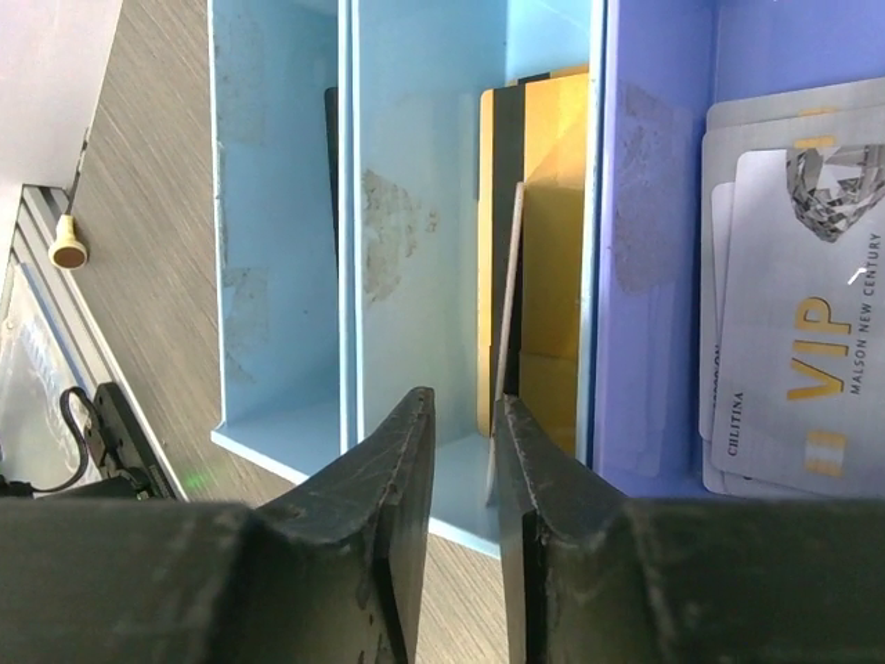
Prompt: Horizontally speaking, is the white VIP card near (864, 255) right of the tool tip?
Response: Yes

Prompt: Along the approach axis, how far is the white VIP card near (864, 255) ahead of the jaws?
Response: Something like 2.1 cm.

